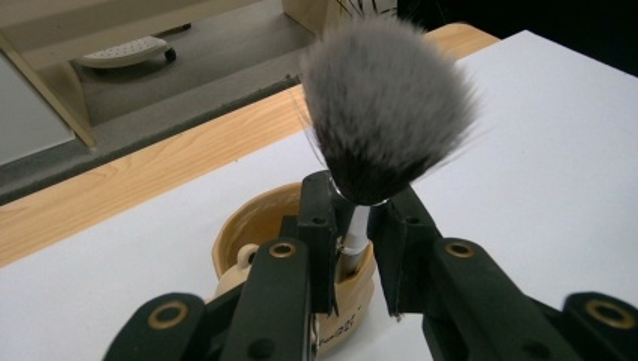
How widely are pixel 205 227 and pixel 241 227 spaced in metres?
0.10

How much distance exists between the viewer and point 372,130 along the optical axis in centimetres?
6.6

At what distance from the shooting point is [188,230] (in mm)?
253

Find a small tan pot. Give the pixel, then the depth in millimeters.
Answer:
(264, 226), 178 millimeters

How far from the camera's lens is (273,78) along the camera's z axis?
149.5 cm

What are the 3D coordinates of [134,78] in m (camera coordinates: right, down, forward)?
(-0.899, -0.495, 1.575)

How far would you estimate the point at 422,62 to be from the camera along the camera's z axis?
6.6 cm

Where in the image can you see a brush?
(384,113)

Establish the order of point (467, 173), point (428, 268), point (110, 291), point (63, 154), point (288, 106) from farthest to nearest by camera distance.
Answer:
1. point (63, 154)
2. point (288, 106)
3. point (467, 173)
4. point (110, 291)
5. point (428, 268)

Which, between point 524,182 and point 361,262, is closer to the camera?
point 361,262

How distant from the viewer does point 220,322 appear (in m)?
0.06

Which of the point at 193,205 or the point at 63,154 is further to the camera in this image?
the point at 63,154

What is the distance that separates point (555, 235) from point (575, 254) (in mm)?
16

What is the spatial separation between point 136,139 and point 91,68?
27.80 inches

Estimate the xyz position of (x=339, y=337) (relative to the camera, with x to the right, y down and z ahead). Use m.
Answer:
(0.011, 0.084, 0.175)

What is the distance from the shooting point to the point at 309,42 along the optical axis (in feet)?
5.51

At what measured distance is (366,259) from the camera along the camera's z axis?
135 mm

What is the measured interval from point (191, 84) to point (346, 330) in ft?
5.12

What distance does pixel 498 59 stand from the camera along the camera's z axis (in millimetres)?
375
